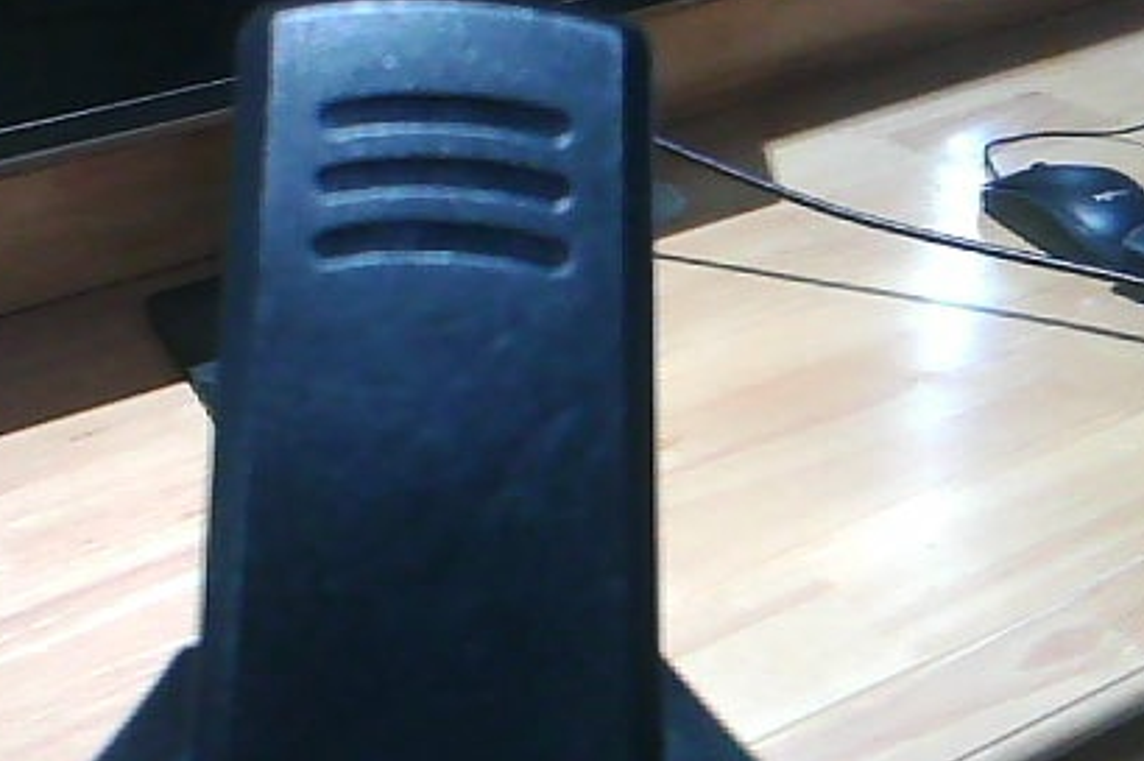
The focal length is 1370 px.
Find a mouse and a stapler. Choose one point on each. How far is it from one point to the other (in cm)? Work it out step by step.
Mouse: pixel (1070, 202), depth ≈ 75.4 cm
Stapler: pixel (428, 397), depth ≈ 9.8 cm
Difference across the image ≈ 36.9 cm
Depth difference = 75.4 - 9.8 = 65.6 cm
Total distance = √(difference across the image² + depth difference²) = √(36.9² + 65.6²) = 75.3 cm
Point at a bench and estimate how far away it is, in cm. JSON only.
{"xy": [952, 480], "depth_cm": 59.7}
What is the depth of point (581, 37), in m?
0.108
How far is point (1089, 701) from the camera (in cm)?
48.8
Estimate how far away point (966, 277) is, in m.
0.748
